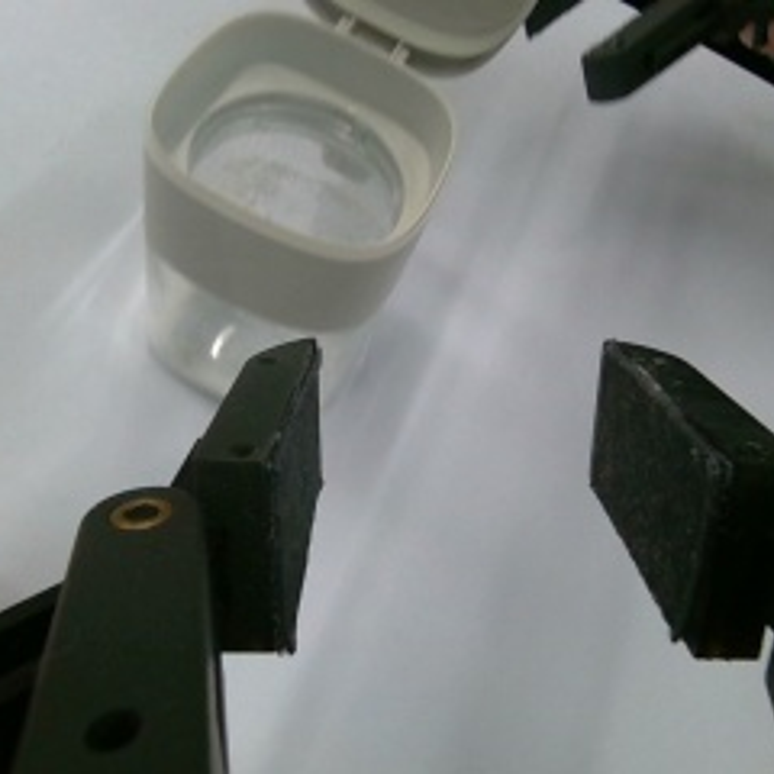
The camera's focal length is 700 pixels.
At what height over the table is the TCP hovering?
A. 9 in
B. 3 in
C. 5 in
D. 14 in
C

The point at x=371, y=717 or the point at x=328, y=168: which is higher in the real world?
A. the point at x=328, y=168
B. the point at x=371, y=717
A

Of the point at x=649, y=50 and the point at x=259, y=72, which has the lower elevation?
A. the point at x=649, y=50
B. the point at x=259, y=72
B

